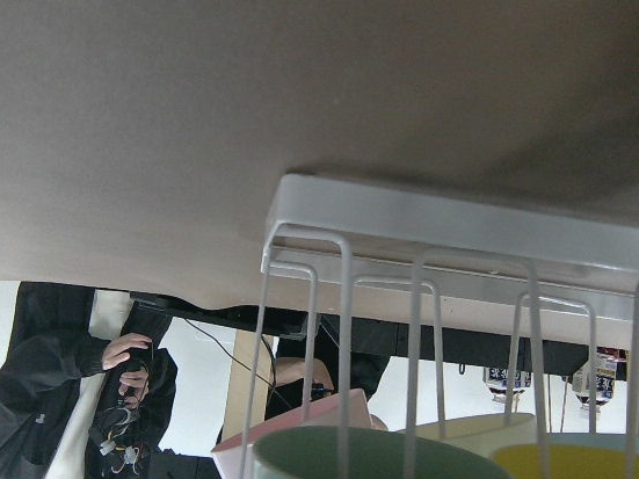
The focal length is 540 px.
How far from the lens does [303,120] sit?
121 millimetres

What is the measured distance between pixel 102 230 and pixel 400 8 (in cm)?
24.9

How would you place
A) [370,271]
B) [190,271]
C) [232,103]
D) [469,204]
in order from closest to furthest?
[232,103], [469,204], [370,271], [190,271]

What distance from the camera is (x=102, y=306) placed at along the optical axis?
4.951 feet

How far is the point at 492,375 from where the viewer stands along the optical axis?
2.646ft

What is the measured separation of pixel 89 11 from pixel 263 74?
0.102ft

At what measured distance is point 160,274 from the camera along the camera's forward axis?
475 mm

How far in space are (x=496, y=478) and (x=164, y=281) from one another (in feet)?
1.405

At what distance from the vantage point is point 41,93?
0.124 m

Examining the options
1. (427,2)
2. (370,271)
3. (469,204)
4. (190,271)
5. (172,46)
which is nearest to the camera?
(427,2)

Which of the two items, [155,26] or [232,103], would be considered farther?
[232,103]

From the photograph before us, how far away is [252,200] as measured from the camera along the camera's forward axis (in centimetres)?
19.4

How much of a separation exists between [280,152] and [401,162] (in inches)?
1.26

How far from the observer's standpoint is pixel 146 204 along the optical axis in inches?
8.69

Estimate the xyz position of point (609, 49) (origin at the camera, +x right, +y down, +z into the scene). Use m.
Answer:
(0.044, -0.029, 0.082)

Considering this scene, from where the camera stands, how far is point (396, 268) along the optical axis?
28.1cm

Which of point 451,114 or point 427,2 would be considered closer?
point 427,2

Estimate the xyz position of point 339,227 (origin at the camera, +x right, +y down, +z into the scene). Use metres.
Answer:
(0.006, -0.003, 0.153)

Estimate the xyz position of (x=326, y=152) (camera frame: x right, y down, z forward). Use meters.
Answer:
(0.002, -0.022, 0.139)

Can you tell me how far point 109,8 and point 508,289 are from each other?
25.2 centimetres

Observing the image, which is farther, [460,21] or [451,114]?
[451,114]

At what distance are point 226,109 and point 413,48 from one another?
0.048m

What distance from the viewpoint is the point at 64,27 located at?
0.311ft
